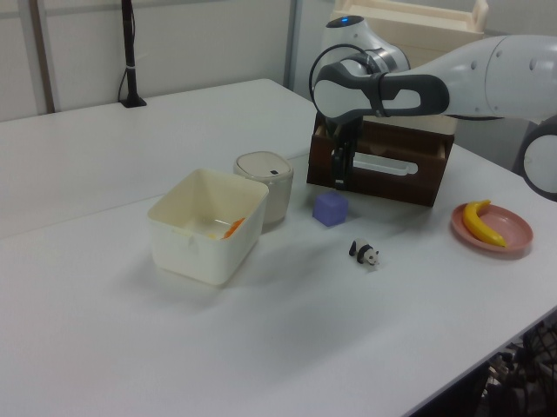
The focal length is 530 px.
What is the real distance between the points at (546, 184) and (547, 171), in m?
0.02
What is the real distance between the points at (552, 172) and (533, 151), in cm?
3.3
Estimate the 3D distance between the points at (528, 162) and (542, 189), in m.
0.04
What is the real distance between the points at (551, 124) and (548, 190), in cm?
7.5
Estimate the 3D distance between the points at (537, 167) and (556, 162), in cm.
2.4
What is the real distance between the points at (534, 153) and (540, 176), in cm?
2.8
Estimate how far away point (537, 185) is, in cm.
61.9
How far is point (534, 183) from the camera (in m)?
0.62
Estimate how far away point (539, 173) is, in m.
0.61
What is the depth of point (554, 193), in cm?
60.5
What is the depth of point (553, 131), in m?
0.59
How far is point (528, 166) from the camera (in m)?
0.62
